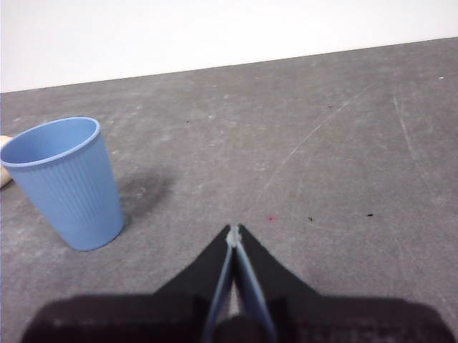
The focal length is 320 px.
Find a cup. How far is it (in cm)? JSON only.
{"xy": [58, 161], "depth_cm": 24.3}
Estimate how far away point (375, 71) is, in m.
0.567
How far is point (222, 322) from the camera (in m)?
0.089
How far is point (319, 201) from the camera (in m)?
0.314
